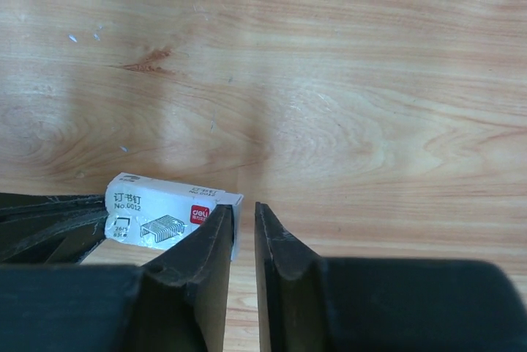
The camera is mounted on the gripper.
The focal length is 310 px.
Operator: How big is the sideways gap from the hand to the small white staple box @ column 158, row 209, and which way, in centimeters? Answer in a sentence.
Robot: Relative to the jaws, the side-to-side position of the small white staple box is 3.3 cm to the left.
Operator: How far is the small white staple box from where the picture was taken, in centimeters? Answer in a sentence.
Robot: From where the picture was taken, the small white staple box is about 14.3 cm away.
